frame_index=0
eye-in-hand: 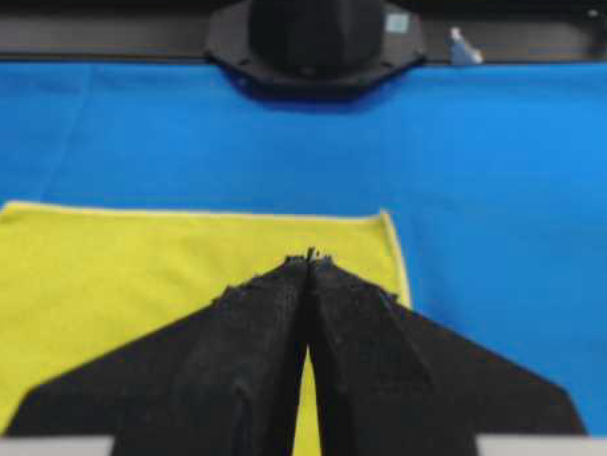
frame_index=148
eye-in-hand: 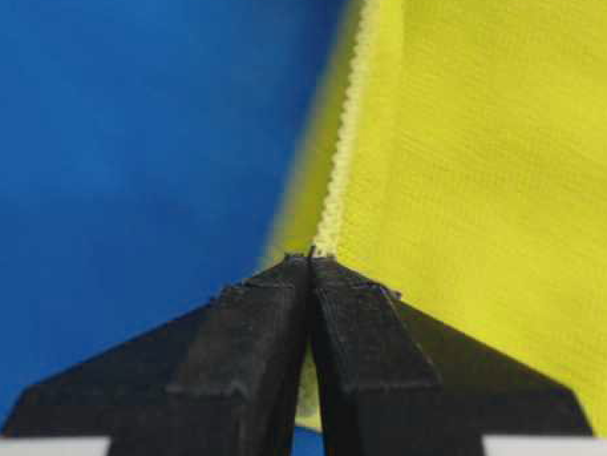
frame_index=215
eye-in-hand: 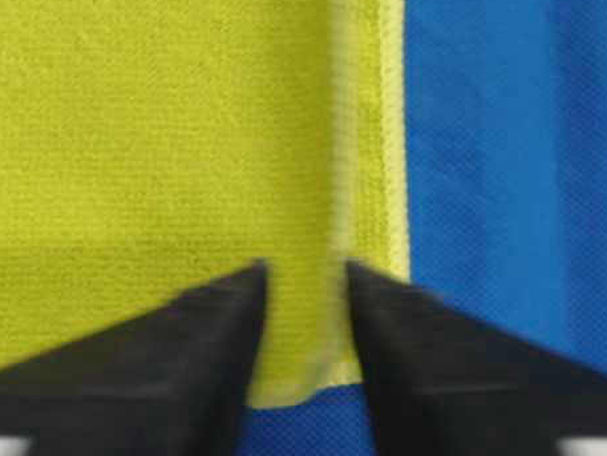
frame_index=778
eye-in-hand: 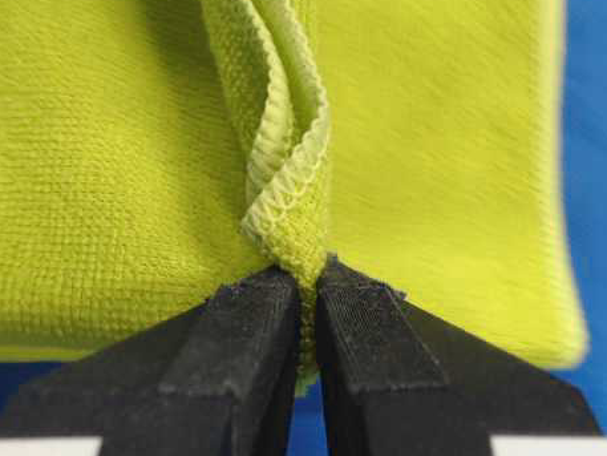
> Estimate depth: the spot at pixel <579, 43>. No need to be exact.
Estimated at 8 in.
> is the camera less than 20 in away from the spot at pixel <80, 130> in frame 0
no
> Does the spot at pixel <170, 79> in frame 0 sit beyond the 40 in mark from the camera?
no
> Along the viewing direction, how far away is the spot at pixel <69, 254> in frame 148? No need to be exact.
The camera is 8 in from the spot at pixel <69, 254> in frame 148.
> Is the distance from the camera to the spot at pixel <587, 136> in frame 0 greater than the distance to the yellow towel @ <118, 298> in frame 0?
yes
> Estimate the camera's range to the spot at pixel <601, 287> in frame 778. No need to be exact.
7 in or so.
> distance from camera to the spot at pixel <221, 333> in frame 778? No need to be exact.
Somewhere near 4 in.
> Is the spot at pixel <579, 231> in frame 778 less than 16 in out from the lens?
yes
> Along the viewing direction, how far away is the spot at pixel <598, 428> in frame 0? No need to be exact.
Roughly 18 in from the viewpoint.
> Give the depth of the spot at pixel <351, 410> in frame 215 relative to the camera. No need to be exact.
The spot at pixel <351, 410> in frame 215 sits about 7 in away.
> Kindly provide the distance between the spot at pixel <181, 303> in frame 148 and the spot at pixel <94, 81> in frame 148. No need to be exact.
My estimate is 3 in.
